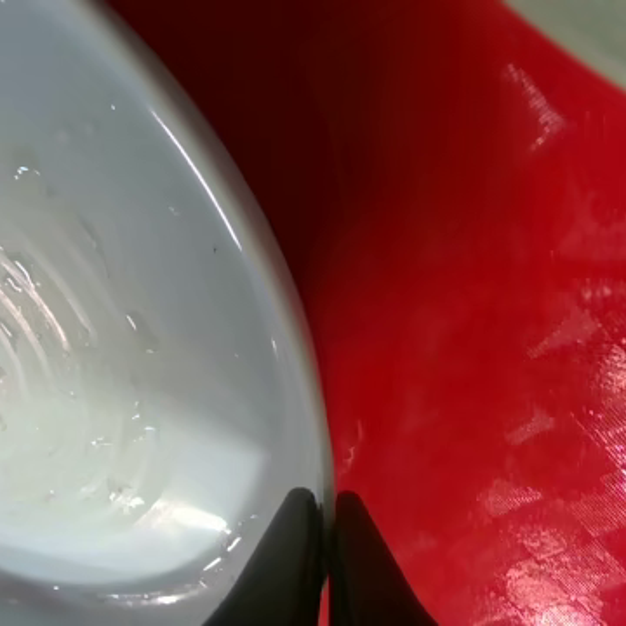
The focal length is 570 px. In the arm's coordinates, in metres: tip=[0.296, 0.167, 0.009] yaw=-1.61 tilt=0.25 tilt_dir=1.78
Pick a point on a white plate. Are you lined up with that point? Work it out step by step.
White plate: at (51, 426)
Spot straight below the gripper: (341, 454)
Gap right in the picture ≈ -0.064 m
Gap up in the picture ≈ -0.005 m (measured parallel to the ground, though from here the point appears above the landing spot)
Picture right, in the arm's axes = (cos(yaw), sin(yaw)) = (cos(-1.61), sin(-1.61)) = (-0.039, -0.999)
Picture up, in the arm's axes = (-sin(yaw), cos(yaw)) = (0.999, -0.039)
Move = gap right · picture right + gap up · picture up = -0.064 · (-0.039, -0.999) + (-0.005) · (0.999, -0.039) = (-0.002, 0.064) m
New position = tip + move = (0.296, 0.167) + (-0.002, 0.064) = (0.294, 0.231) m
Distance to move = √((-0.002)² + 0.064²) = 0.064 m
Lined up (within 0.02 m)? 0.064 ≥ 0.02, so no
